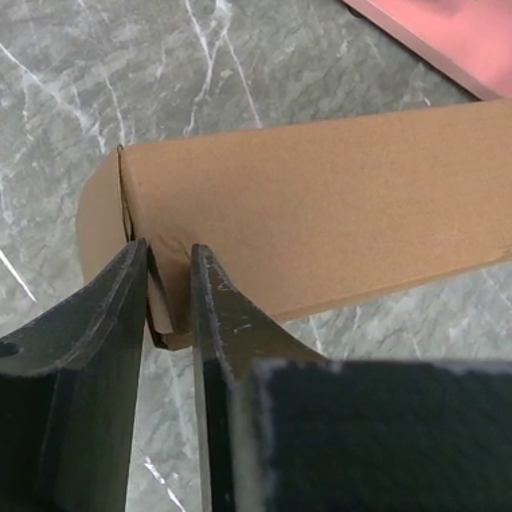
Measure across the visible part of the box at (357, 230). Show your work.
Actual size ~ 6.1 cm
Edges: (342, 118), (366, 298)
Size in the image = sqrt((366 - 342)**2 + (298 - 118)**2) = 182 px
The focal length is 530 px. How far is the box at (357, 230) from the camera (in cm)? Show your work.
Depth = focal length * actual size / size in the image = 530 * 6.1 / 182 = 17.8 cm
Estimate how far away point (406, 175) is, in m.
0.18
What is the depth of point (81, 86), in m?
0.35
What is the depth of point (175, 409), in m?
0.33
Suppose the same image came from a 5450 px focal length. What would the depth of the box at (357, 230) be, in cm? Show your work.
Depth = focal length * actual size / size in the image = 5450 * 6.1 / 182 = 182.7 cm
